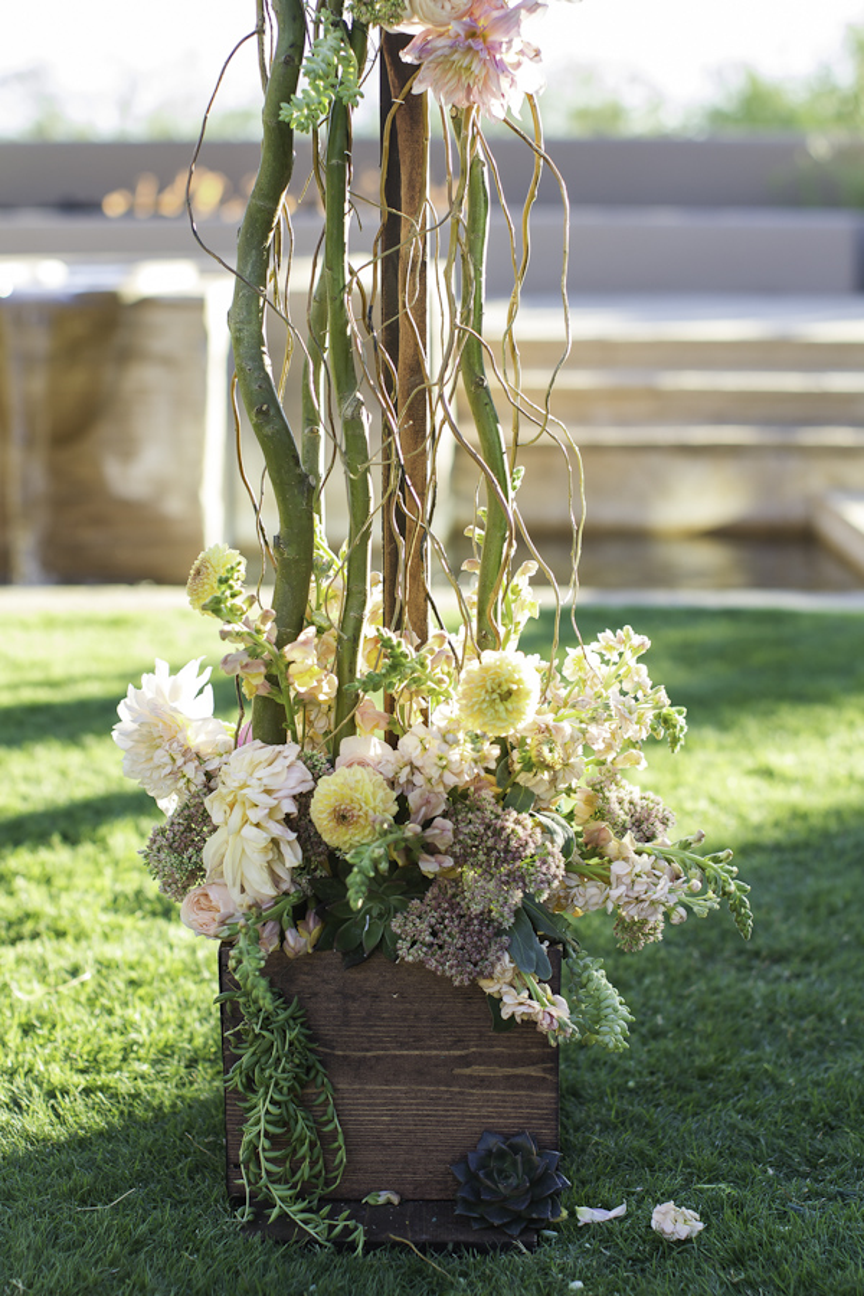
1. What gripper opening do I need for the succulent rosette?
0.10 m
2. depth from camera for the cream blossom cluster seen at x=255, y=822
1.65 m
3. In the real world which is larger: the green foliage seen at x=282, y=1108 or the cream blossom cluster seen at x=255, y=822?
the green foliage
